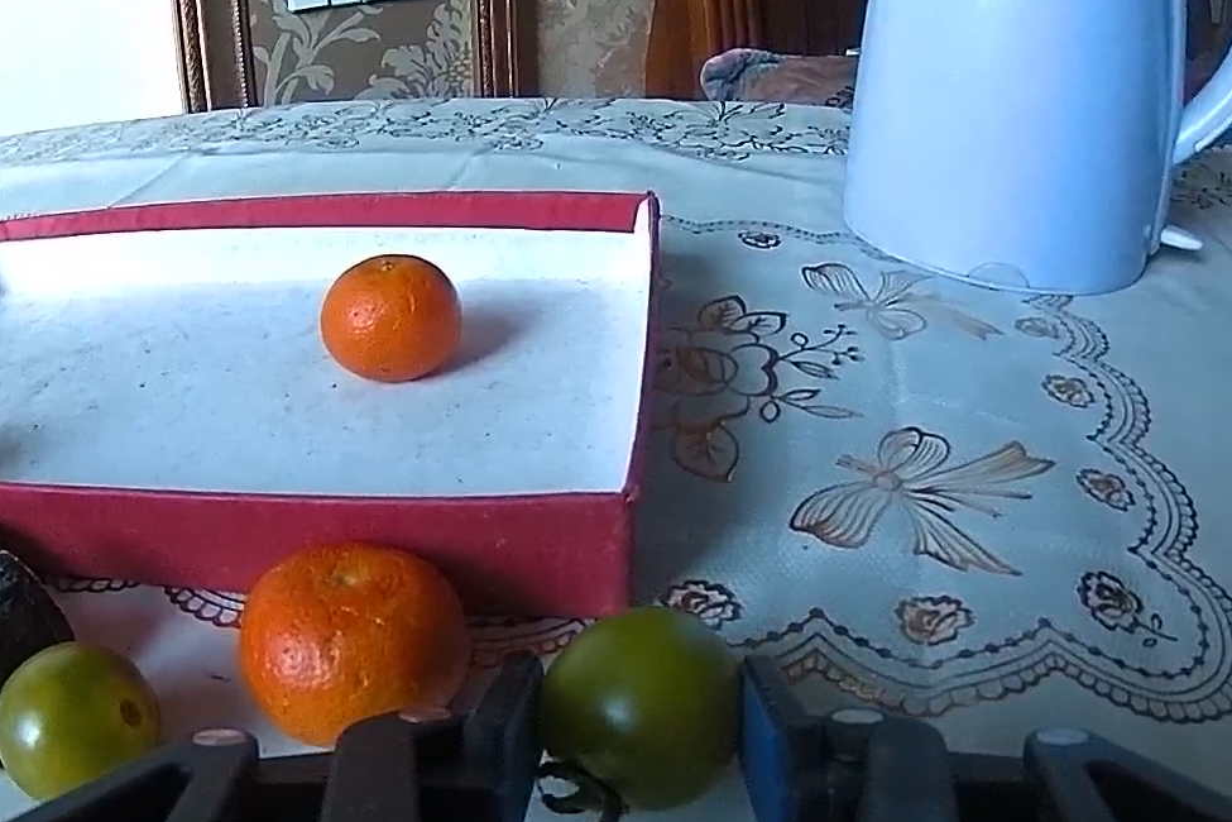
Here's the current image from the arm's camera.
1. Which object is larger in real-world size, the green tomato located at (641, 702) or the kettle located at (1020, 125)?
kettle
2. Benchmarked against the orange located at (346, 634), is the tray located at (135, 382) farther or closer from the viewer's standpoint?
farther
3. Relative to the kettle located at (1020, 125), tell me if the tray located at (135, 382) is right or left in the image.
left
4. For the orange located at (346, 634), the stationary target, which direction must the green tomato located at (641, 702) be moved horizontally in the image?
left
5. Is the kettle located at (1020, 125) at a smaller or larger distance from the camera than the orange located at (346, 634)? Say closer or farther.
farther
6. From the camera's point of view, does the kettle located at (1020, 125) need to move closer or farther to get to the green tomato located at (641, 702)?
closer
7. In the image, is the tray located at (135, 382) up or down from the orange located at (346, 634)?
up
